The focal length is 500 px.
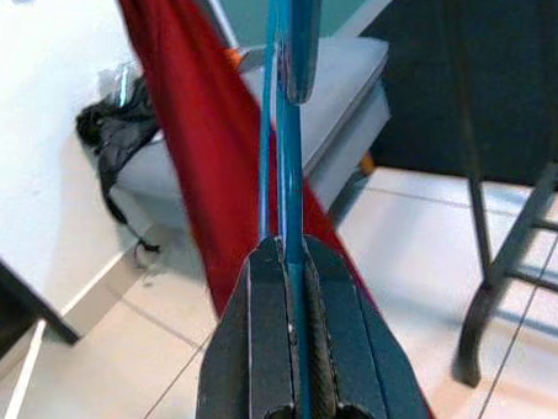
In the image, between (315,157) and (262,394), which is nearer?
(262,394)

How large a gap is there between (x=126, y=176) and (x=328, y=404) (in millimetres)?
1015

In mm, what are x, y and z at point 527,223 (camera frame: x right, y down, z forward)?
(392, 21, 817)

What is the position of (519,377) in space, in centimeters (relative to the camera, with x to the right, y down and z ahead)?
(36.7, 25.7, 80.4)

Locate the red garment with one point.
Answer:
(206, 153)

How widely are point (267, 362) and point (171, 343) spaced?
1094mm

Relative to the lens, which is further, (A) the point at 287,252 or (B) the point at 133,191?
(B) the point at 133,191

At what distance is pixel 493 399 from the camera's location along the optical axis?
79.5 cm

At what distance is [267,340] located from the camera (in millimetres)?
75

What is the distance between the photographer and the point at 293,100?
3.26 inches

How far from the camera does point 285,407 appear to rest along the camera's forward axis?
0.067 meters

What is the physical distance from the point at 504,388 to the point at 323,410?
841mm

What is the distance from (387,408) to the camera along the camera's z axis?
7.0 centimetres

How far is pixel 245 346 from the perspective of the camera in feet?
0.254

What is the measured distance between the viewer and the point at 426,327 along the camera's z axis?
2.983 feet

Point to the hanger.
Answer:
[291, 80]

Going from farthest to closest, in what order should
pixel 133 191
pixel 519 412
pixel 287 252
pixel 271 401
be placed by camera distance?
pixel 133 191 > pixel 519 412 > pixel 287 252 > pixel 271 401

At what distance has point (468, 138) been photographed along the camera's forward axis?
2.037 feet

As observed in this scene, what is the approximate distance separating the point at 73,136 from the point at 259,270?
3.757 feet
